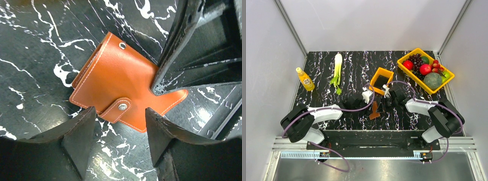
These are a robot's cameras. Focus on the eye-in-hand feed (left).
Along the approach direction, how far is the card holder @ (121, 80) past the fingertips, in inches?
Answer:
0.7 in
